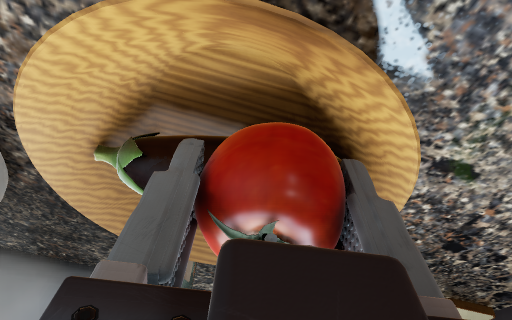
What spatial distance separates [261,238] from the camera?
0.128 meters

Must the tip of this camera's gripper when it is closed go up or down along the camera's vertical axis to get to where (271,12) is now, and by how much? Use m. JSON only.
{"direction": "up", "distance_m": 0.070}

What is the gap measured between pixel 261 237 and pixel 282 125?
0.044 m

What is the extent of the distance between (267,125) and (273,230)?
0.041 meters

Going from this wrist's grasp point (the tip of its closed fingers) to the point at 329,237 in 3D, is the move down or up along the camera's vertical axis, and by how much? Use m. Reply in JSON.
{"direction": "down", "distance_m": 0.022}

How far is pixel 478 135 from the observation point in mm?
282

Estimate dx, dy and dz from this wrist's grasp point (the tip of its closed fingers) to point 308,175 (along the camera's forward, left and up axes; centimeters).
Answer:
(-4.2, -1.2, 0.1)

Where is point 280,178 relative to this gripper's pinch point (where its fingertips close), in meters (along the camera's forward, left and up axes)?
(-0.045, -0.002, 0.000)

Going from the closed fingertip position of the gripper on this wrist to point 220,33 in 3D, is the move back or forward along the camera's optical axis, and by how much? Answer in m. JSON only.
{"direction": "forward", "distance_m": 0.036}

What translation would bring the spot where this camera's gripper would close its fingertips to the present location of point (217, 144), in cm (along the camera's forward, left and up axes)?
(7.7, 3.3, 1.8)

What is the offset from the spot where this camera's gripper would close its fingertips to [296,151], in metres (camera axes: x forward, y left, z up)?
(-0.038, -0.008, 0.010)

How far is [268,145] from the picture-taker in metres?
0.121

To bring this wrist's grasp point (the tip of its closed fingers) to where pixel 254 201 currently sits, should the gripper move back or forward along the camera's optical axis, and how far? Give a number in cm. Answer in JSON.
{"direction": "back", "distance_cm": 4.4}

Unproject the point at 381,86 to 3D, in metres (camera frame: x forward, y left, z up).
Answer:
(0.170, -0.064, 0.037)

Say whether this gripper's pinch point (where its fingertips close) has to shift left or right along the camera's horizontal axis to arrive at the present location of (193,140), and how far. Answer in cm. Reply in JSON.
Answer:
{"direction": "left", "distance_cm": 3.4}

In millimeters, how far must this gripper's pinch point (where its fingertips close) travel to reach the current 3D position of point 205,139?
96

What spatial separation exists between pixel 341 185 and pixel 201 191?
0.053 metres

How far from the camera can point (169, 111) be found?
0.940ft

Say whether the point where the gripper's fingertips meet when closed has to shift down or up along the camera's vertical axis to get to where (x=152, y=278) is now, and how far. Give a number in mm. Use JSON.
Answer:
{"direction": "down", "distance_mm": 24}

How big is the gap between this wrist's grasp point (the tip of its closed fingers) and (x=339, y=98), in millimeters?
92
